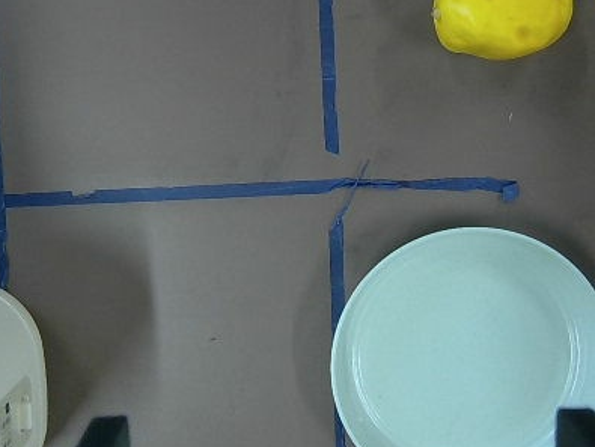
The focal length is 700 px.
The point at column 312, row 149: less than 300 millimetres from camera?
No.

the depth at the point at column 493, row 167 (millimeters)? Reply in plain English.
About 505 millimetres from the camera.

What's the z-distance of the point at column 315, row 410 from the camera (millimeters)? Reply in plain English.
It's roughly 533 millimetres from the lens.

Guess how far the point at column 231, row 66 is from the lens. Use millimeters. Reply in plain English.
Its depth is about 495 millimetres.

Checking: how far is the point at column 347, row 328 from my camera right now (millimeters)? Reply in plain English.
About 506 millimetres.

